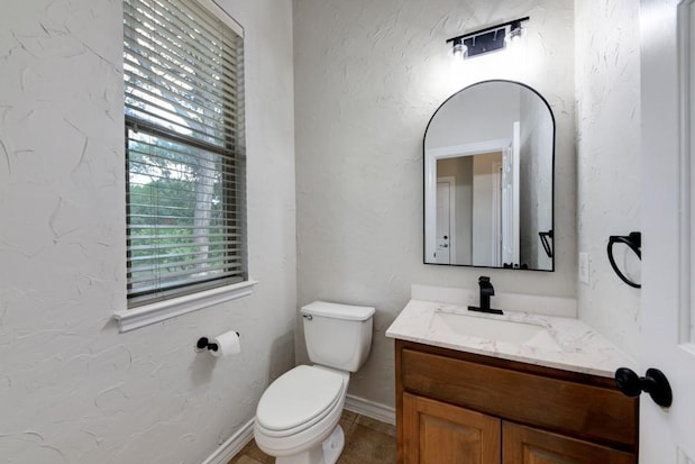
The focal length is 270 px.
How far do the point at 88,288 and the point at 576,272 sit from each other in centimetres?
194

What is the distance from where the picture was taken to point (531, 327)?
1188 millimetres

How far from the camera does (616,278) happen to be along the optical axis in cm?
91

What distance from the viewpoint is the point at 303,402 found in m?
1.20

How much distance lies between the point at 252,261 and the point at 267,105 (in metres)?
0.96

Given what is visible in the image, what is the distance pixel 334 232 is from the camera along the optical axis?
5.82 ft

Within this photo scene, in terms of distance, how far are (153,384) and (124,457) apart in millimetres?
242

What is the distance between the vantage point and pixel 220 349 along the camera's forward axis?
4.09 ft

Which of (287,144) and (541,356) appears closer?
(541,356)

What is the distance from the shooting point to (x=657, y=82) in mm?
542

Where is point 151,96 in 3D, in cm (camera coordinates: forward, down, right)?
(111, -56, -81)

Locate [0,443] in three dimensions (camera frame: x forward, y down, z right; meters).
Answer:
(0.73, 0.57, -0.94)

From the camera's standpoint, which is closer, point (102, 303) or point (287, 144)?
point (102, 303)

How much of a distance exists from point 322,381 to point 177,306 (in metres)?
0.77

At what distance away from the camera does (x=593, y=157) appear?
106cm

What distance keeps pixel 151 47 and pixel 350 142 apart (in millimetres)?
1038

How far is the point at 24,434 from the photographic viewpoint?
0.77 metres

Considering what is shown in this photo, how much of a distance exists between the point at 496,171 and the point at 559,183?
10.6 inches

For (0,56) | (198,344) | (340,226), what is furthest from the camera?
(340,226)

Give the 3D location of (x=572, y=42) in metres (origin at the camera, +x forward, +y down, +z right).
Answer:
(1.22, -0.86, 1.02)

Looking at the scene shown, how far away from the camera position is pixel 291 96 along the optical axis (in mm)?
1866

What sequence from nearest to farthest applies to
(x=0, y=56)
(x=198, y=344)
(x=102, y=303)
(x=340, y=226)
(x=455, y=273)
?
(x=0, y=56) < (x=102, y=303) < (x=198, y=344) < (x=455, y=273) < (x=340, y=226)

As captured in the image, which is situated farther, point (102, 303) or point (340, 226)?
point (340, 226)
